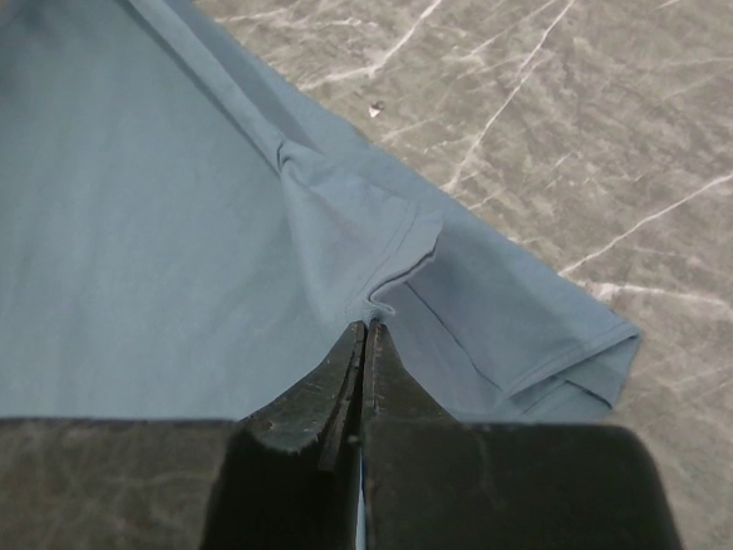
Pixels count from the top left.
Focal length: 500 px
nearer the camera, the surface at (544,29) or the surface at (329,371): the surface at (329,371)
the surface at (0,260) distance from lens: 446 mm
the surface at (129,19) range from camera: 482 mm
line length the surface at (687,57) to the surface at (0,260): 606 mm
